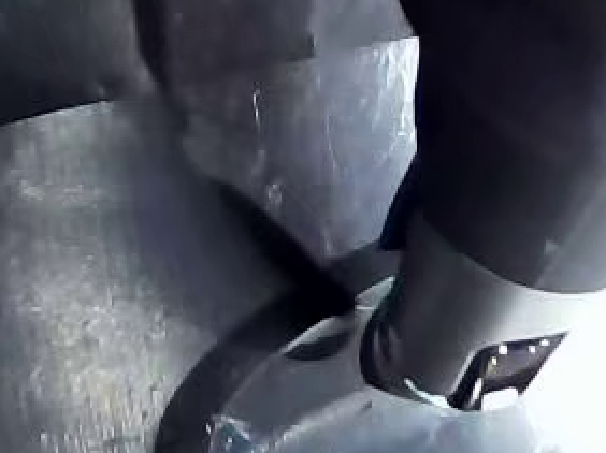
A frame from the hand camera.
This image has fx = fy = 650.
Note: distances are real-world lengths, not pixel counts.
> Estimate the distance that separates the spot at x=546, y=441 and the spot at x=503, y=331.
About 100 millimetres.
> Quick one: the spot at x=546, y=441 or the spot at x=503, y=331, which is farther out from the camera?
The spot at x=546, y=441.
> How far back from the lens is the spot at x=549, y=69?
About 63 millimetres.
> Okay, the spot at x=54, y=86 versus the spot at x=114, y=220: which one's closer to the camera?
The spot at x=54, y=86.
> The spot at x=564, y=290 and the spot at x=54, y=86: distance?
About 83 millimetres.
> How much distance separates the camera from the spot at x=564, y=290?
About 83 millimetres.
